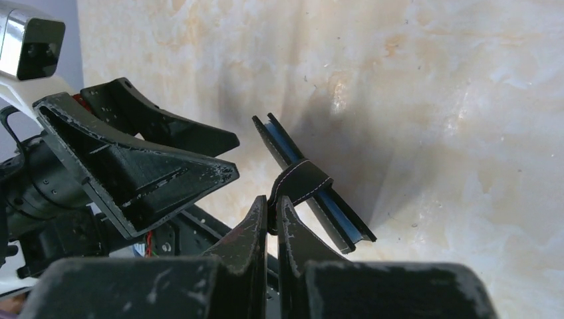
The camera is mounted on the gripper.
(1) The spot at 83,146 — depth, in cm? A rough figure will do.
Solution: 18 cm
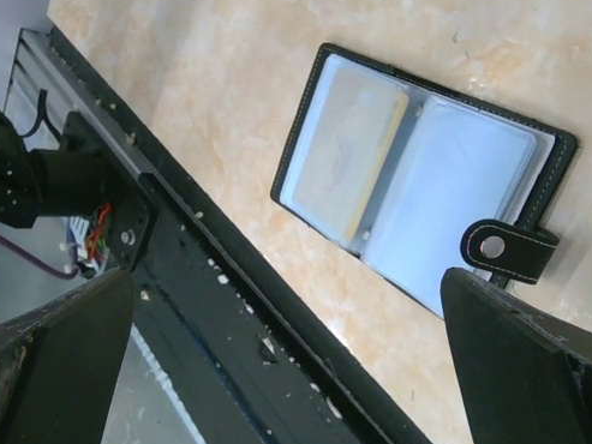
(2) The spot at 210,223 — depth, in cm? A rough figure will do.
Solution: 41 cm
